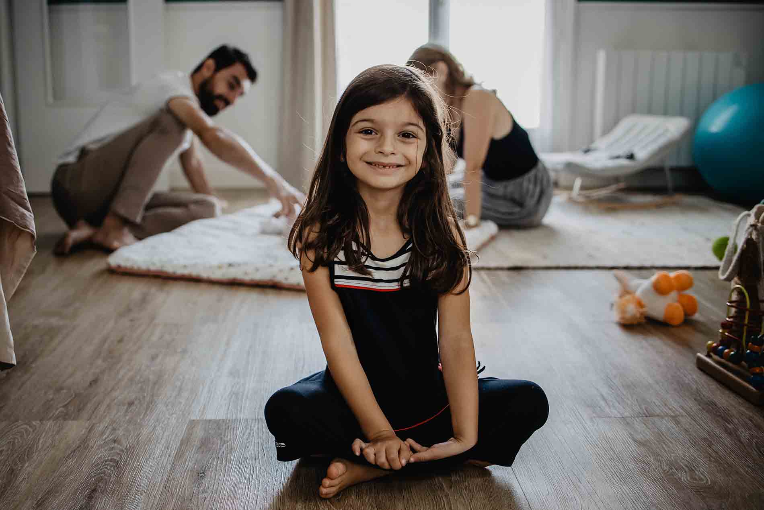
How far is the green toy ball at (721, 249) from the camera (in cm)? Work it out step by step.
Edges: (726, 235), (718, 260)
Actual span: about 6.9 cm
Span in pixels = sqrt((726 - 718)^2 + (260 - 235)^2) = 26 px
Focal length: about 730 px
Distance = focal length * actual span / span in pixels = 730 * 6.9 / 26 = 193.7 cm
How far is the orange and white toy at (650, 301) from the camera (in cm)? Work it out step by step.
Edges: (612, 304), (698, 303)
Actual span: about 23.1 cm
Span in pixels = sqrt((698 - 612)^2 + (304 - 303)^2) = 86 px
Distance = focal length * actual span / span in pixels = 730 * 23.1 / 86 = 196.1 cm
